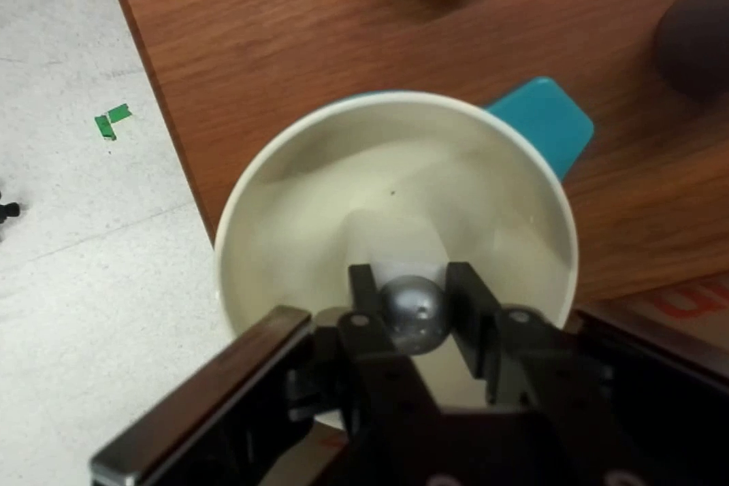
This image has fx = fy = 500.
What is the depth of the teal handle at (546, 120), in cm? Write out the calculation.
Physical span ≈ 3.1 cm
Opposite edges: (515, 90), (580, 152)
Apparent span = √((580 − 515)² + (152 − 90)²) = 90 px
Depth = focal length × physical span ÷ apparent span = 500 × 3.1 ÷ 90 = 17.2 cm
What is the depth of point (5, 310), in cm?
108.4
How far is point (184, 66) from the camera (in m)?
0.211
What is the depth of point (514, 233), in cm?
18.6
